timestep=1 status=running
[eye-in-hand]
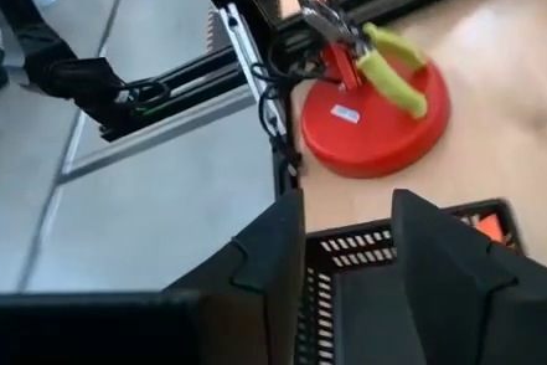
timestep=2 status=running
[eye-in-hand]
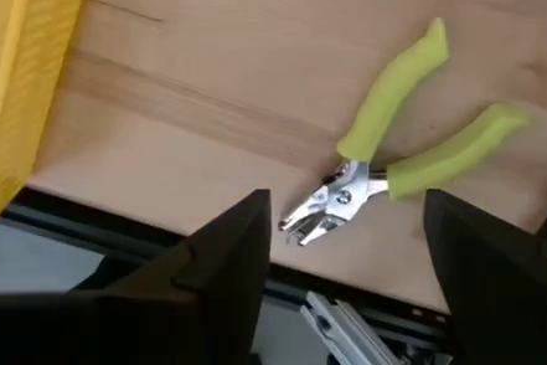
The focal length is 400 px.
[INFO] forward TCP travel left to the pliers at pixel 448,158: 76 mm
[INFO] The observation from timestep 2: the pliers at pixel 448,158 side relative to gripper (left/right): right
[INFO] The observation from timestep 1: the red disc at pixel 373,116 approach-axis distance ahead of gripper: 262 mm
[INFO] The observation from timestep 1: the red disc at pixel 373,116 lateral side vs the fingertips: right
